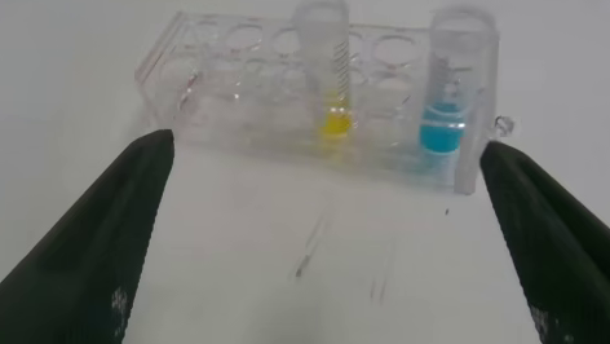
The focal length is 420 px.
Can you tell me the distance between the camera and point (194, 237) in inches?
11.73

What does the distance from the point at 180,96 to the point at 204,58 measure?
0.147 feet

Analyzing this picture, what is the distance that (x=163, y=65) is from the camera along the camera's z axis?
408 mm

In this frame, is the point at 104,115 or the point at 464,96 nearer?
the point at 464,96

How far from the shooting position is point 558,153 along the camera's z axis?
1.002 feet

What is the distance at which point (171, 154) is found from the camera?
0.12 metres

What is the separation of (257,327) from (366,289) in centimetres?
7.1

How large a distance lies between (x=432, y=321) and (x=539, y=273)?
0.563ft

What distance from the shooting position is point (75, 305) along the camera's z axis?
0.07 metres

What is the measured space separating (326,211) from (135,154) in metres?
0.20

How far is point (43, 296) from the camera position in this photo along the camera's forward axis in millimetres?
69

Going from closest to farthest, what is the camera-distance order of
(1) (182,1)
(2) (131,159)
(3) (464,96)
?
(2) (131,159)
(3) (464,96)
(1) (182,1)

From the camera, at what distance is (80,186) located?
336 mm

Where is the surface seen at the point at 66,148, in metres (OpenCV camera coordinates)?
(-0.211, -0.021, 0.363)

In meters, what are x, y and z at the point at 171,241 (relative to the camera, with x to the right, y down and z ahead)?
(-0.096, 0.050, 0.299)

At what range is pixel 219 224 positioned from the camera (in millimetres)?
302

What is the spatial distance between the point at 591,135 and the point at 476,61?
153mm

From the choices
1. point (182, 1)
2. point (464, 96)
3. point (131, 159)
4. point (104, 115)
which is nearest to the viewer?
point (131, 159)

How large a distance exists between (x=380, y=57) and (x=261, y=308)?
227mm

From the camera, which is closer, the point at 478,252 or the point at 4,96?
the point at 478,252

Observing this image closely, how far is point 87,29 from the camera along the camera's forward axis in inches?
18.34

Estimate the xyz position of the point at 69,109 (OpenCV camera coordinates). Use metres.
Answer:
(-0.226, -0.060, 0.392)

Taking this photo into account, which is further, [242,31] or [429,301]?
[242,31]
